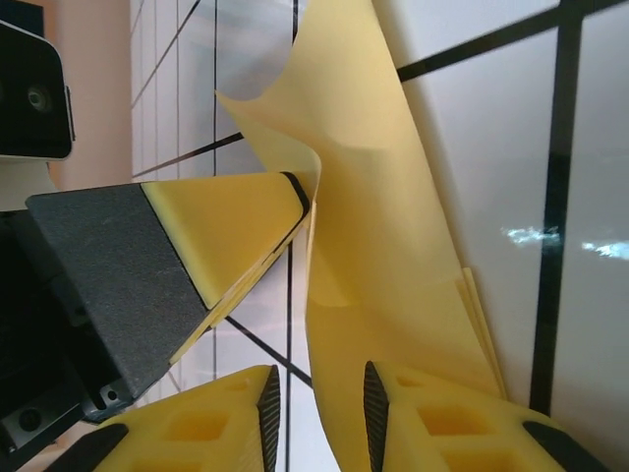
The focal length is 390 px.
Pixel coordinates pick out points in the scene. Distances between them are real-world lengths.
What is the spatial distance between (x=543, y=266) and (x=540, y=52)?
3.9 centimetres

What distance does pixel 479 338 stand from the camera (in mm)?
82

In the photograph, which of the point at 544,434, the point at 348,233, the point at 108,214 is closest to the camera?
the point at 544,434

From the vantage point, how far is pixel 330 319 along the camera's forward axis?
0.12 meters

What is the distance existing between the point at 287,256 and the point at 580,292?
4.25 inches

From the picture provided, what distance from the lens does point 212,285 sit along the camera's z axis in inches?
3.71

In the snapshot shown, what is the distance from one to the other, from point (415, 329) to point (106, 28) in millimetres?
681

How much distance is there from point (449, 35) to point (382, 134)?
0.03 metres

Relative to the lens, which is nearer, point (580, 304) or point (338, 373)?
point (580, 304)

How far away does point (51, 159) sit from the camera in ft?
0.45

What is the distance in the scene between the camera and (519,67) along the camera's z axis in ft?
0.24

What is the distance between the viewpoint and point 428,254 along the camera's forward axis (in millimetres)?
92

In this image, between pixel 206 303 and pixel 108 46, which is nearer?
pixel 206 303

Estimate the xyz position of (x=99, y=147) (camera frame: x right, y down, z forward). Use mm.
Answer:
(-327, -142, 587)

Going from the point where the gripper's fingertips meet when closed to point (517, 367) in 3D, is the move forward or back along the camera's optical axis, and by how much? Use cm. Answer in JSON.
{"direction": "back", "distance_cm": 1.7}

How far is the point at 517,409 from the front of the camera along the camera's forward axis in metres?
0.07

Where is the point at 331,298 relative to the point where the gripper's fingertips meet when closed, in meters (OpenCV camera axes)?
(0.003, -0.016, 0.030)

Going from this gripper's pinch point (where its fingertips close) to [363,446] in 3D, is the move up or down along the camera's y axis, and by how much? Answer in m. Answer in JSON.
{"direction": "down", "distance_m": 0.025}

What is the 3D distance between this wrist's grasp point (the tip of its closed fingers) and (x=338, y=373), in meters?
0.03

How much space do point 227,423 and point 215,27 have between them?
230mm

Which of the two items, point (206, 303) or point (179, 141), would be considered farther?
point (179, 141)

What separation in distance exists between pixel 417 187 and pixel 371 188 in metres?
0.01

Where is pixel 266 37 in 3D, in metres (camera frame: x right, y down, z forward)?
(-0.021, -0.088, 0.168)

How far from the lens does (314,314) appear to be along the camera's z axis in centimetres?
12.8

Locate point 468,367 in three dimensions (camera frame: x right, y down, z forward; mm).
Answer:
(33, 28, 84)

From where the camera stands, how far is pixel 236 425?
0.06 m

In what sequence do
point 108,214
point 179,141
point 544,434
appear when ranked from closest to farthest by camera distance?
point 544,434 → point 108,214 → point 179,141
